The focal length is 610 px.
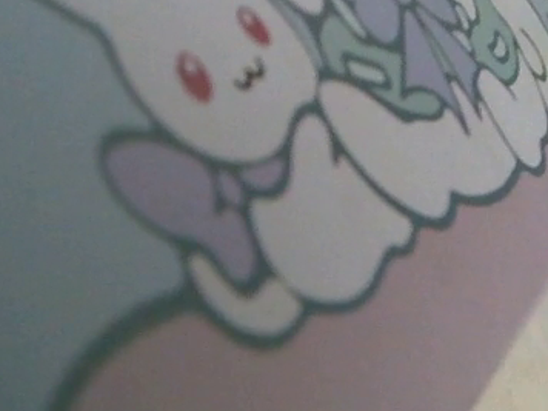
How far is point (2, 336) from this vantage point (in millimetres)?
39

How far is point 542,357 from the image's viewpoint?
22.6 centimetres

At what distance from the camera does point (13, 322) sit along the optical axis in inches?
1.56

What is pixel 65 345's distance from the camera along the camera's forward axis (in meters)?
0.041

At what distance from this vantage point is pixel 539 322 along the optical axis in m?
0.235
